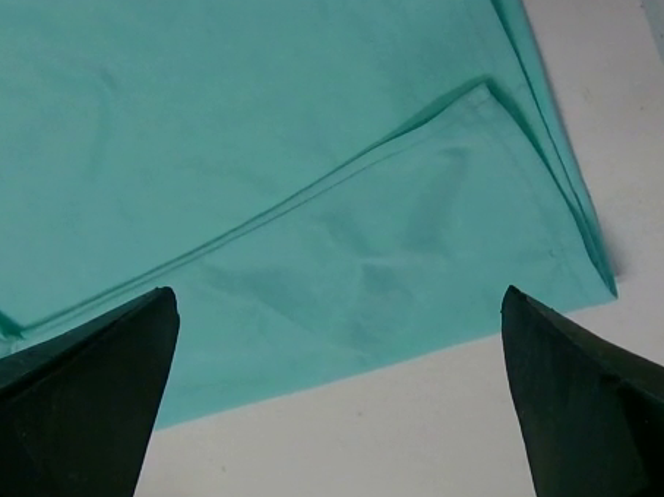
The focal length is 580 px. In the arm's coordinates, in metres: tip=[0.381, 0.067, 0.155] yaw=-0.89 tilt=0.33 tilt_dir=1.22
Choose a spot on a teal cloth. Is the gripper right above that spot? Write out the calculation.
Teal cloth: at (262, 100)
Going straight down, the gripper lands at: (401, 103)
Error right in the image ≈ -0.066 m
Error up in the image ≈ -0.002 m
Image right, in the arm's axes = (cos(yaw), sin(yaw)) = (cos(-0.89), sin(-0.89)) = (0.629, -0.777)
Image up, in the arm's axes = (-sin(yaw), cos(yaw)) = (0.777, 0.629)
Move = error right × image right + error up × image up = -0.066 × (0.629, -0.777) + (-0.002) × (0.777, 0.629) = (-0.043, 0.050) m
Goal = tip + move = (0.381, 0.067) + (-0.043, 0.050) = (0.338, 0.117) m
Distance to move = √((-0.043)² + 0.050²) = 0.066 m
Lined up (within 0.02 m)? 0.066 ≥ 0.02, so no
